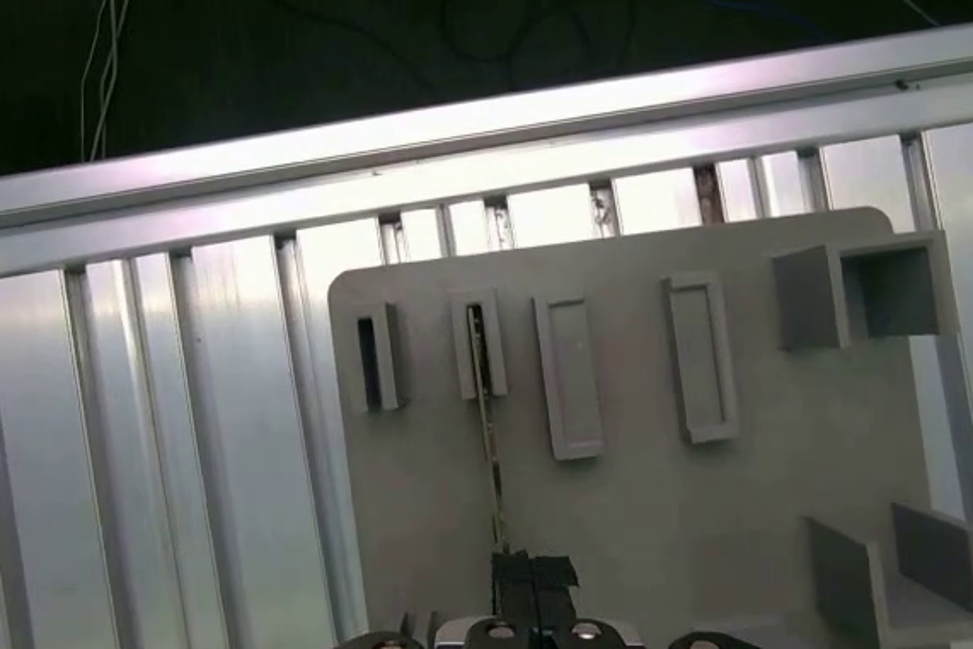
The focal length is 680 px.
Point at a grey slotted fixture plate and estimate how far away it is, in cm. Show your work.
Position in the image: (682, 534)
Opposite edges: (358, 530), (921, 459)
Apparent size = sqrt((921 - 358)^2 + (530 - 459)^2) = 567 px
Real size: about 20.5 cm
Distance from the camera = focal length * real size / apparent size = 680 * 20.5 / 567 = 24.6 cm
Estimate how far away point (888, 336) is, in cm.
23.4
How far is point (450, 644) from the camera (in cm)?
11.5
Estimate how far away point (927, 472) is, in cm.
24.7
